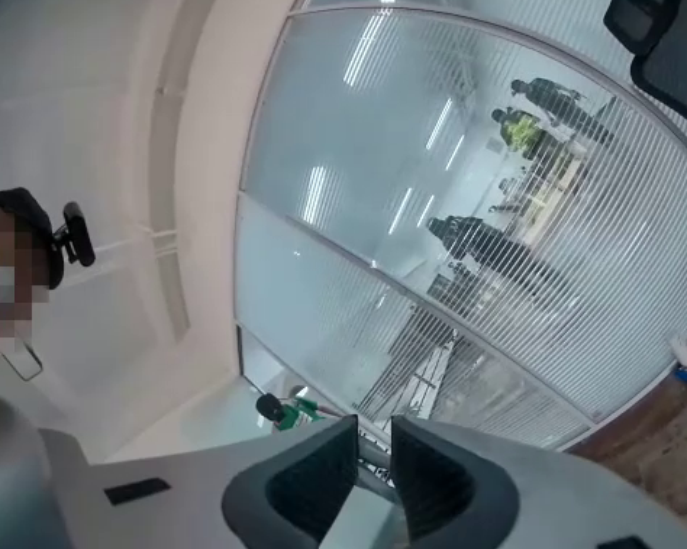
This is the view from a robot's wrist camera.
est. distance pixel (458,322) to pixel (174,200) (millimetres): 1830
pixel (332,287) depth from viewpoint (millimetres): 1037
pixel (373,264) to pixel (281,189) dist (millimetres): 604
